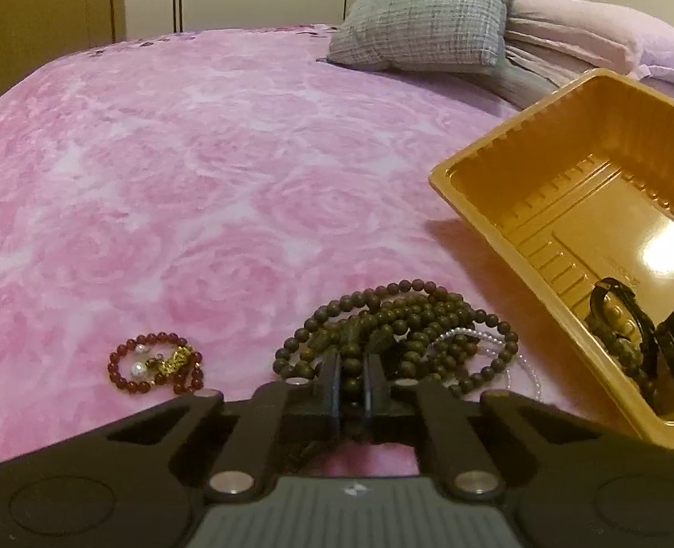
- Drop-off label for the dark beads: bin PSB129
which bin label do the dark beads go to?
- Bin PSB129
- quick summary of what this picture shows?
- A gripper is over a bed with a pile of dark beads in front of it, a small red beaded piece to the left, a yellow plastic tray to the right and pillows at the back.
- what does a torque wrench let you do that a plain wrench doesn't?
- It lets you tighten a fastener to a set torque.
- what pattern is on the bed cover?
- It has a pattern of large roses in pink and white.
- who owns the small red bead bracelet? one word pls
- Unknown
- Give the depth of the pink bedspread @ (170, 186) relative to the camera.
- 35.6 cm
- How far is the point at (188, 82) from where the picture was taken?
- 64.1 cm
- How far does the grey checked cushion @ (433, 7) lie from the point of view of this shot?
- 60.0 cm
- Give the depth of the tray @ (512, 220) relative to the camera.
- 32.0 cm
